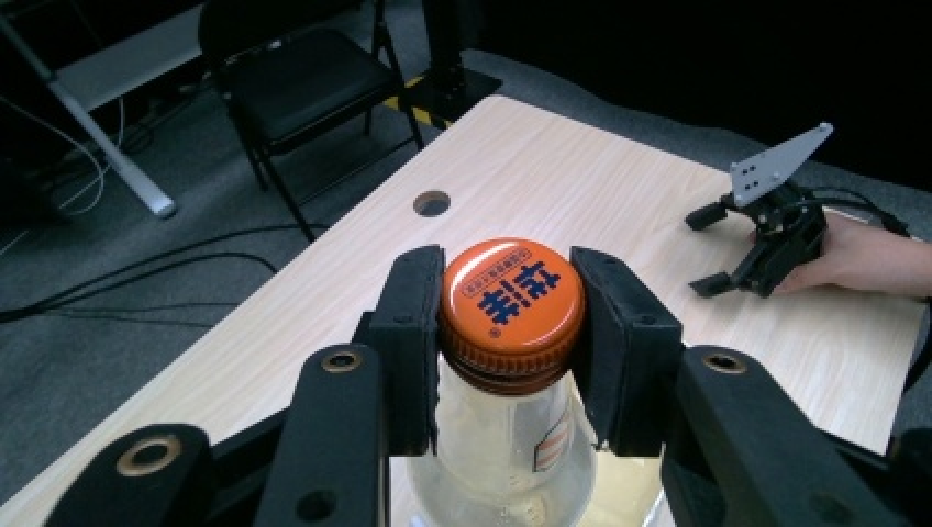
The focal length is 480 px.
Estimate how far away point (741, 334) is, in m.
0.471
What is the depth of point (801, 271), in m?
0.451
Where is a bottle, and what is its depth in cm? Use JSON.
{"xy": [502, 402], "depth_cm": 9.3}
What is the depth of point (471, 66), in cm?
183.6
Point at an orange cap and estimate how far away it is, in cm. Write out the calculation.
Location: (513, 301)
Edges: (506, 394), (517, 241)
Size in pixels = √((517 - 506)² + (394 - 241)²) = 153 px
True size ≈ 3.1 cm
Depth = focal length × true size / size in pixels = 480 × 3.1 / 153 = 9.7 cm
